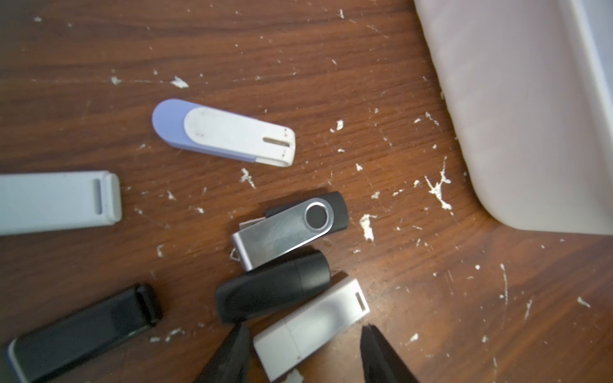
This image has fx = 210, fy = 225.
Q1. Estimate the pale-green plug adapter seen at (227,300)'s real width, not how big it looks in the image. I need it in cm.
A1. I can't see the pale-green plug adapter here.

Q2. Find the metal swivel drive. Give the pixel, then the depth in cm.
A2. (289,228), 9.6cm

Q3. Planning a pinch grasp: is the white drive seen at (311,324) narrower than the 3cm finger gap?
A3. yes

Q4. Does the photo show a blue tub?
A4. no

